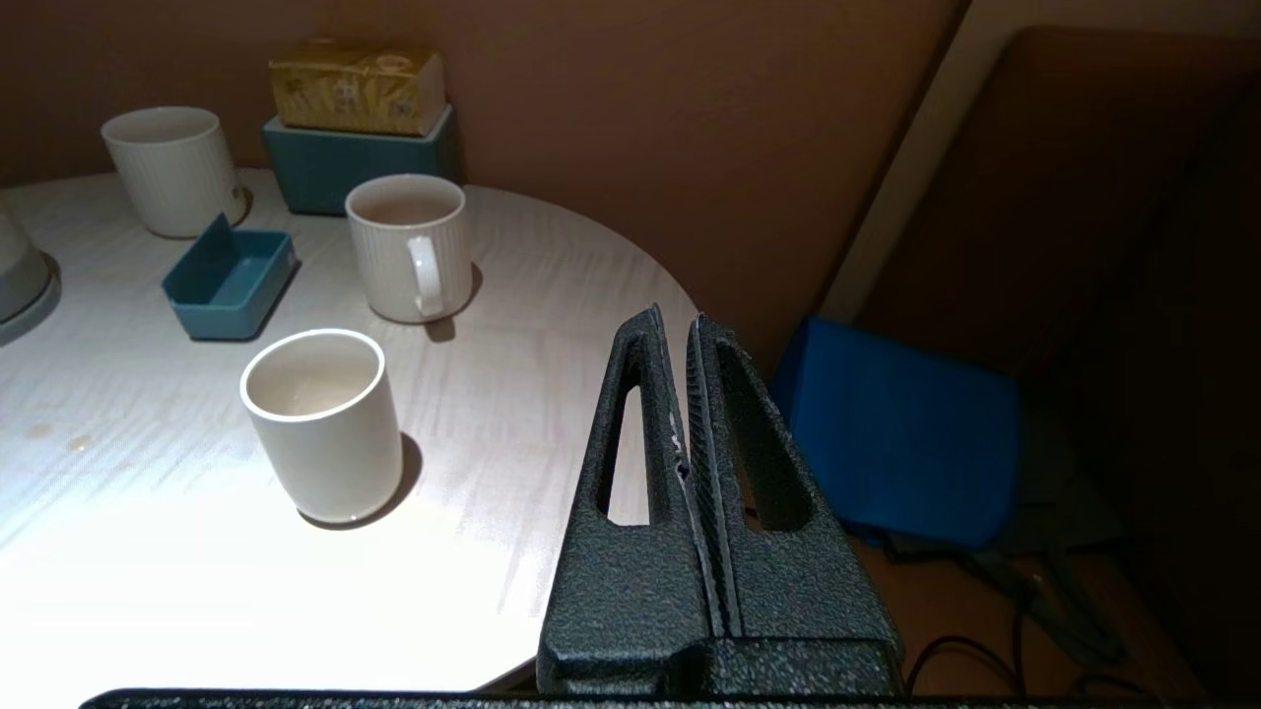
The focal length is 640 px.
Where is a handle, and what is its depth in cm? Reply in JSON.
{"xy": [431, 303], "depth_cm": 50.2}
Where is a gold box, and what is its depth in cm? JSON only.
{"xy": [348, 87], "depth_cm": 58.7}
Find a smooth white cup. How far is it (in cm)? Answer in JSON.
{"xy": [177, 159], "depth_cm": 57.2}
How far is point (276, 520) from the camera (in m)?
0.392
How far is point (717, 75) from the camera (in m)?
0.690
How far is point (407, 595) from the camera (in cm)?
36.0
